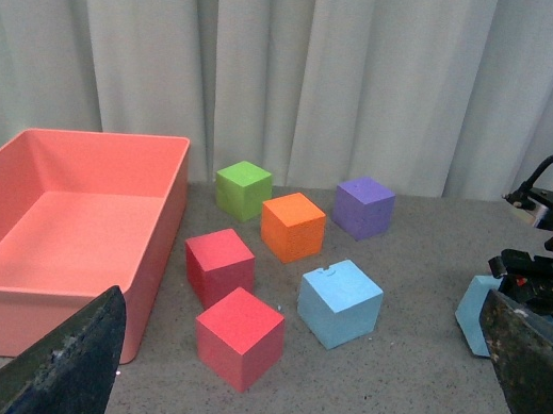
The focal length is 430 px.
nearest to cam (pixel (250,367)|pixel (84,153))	Pixel (250,367).
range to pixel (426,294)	52.2 cm.
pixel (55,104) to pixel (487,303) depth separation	55.6 cm.
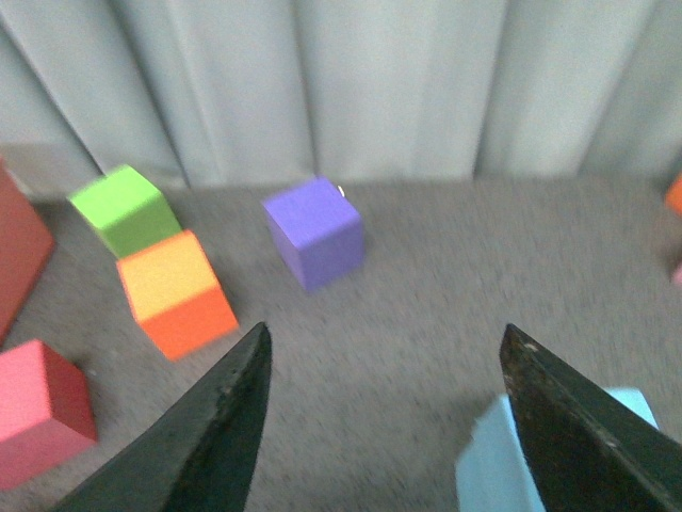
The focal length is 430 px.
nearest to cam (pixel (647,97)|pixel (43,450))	Pixel (43,450).
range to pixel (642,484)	6.0 cm.
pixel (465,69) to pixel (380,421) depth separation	5.7 cm.
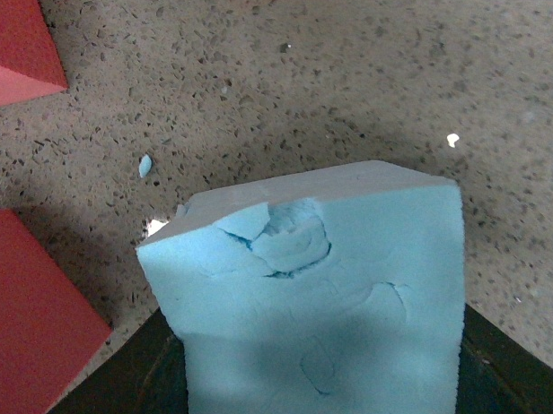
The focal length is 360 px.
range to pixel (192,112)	12.4 cm.
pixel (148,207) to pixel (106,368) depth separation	6.2 cm.
